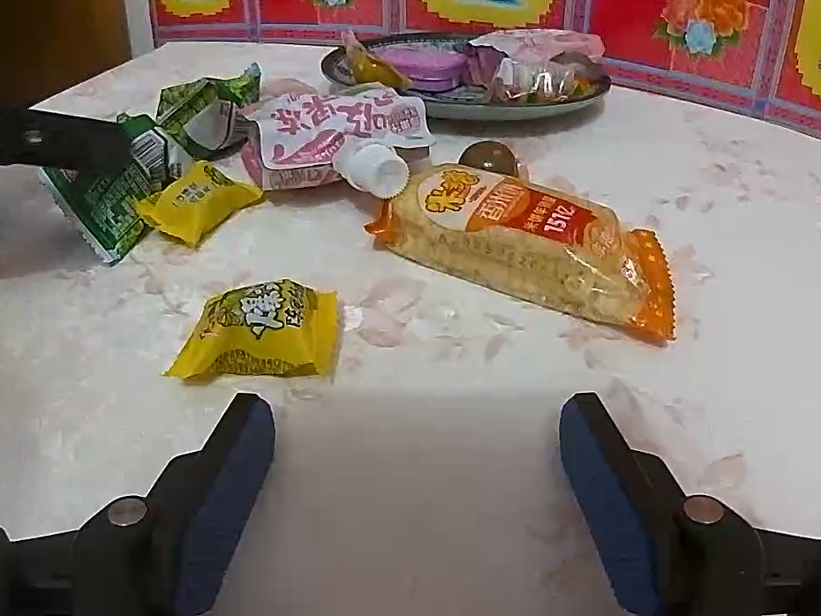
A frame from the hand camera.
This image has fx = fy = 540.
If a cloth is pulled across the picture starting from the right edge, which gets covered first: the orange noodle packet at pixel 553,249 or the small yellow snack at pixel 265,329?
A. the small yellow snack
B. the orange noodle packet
B
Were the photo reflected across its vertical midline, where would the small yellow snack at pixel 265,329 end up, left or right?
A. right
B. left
A
